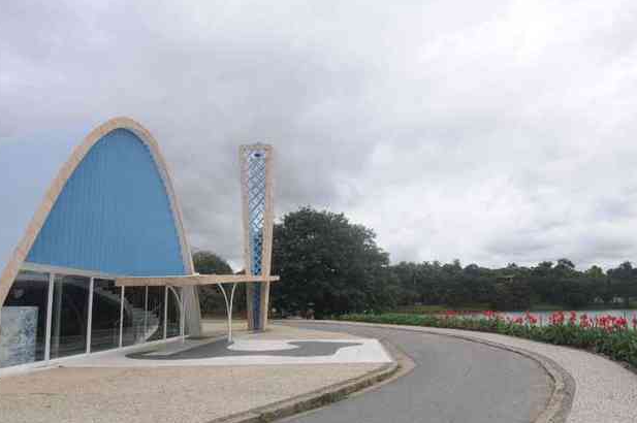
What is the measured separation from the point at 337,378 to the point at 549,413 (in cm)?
380

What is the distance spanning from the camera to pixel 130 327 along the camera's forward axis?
53.3 ft

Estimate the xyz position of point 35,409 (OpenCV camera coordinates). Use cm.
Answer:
(-380, 266, 732)

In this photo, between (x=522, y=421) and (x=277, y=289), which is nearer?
(x=522, y=421)

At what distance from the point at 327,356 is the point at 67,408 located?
710 cm

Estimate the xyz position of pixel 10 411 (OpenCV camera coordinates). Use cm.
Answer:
(-407, 265, 722)

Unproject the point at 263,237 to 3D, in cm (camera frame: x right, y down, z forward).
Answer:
(-250, 123, 2486)

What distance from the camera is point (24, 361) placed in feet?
37.5

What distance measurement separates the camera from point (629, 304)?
136ft

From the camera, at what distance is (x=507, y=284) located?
5443 centimetres

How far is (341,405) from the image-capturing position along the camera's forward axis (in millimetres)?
7693

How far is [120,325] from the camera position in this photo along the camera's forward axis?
1566cm

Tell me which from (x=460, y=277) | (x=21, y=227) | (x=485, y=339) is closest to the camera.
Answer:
(x=21, y=227)

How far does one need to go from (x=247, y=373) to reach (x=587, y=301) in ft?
141

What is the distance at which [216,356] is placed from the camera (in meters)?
13.9

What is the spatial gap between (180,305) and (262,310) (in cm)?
541

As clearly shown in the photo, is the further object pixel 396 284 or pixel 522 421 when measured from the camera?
pixel 396 284

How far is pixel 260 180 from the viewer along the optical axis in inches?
1010

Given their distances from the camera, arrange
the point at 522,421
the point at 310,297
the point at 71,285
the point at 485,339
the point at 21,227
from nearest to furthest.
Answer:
the point at 522,421 < the point at 21,227 < the point at 71,285 < the point at 485,339 < the point at 310,297

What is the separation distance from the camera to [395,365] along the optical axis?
11.5m

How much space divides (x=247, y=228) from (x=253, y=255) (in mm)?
1292

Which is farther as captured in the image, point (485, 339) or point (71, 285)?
point (485, 339)

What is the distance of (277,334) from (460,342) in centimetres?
712
